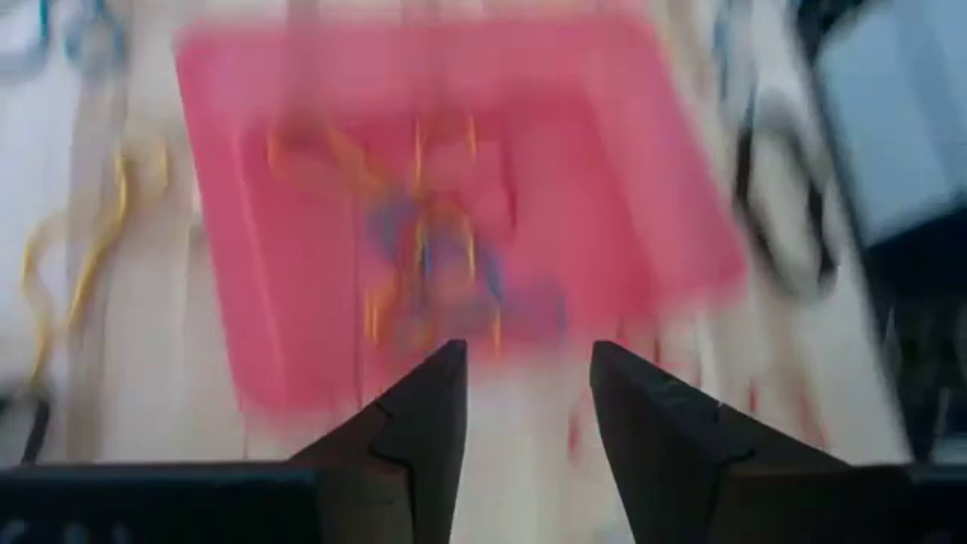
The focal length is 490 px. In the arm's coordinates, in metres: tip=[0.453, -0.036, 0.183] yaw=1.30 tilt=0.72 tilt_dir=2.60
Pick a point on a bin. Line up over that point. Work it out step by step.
Bin: pixel (452, 197)
Where the gripper would land: (437, 415)
Error right in the picture ≈ 0.004 m
Error up in the picture ≈ 0.129 m
Picture right, in the arm's axes = (cos(yaw), sin(yaw)) = (cos(1.30), sin(1.30)) = (0.267, 0.964)
Picture up, in the arm's axes = (-sin(yaw), cos(yaw)) = (-0.964, 0.267)
Move = error right × picture right + error up × picture up = 0.004 × (0.267, 0.964) + 0.129 × (-0.964, 0.267) = (-0.123, 0.038) m
Target = tip + move = (0.453, -0.036) + (-0.123, 0.038) = (0.330, 0.002) m
Distance to move = √((-0.123)² + 0.038²) = 0.129 m
Lined up before the move (within 0.02 m)? 0.129 ≥ 0.02, so no
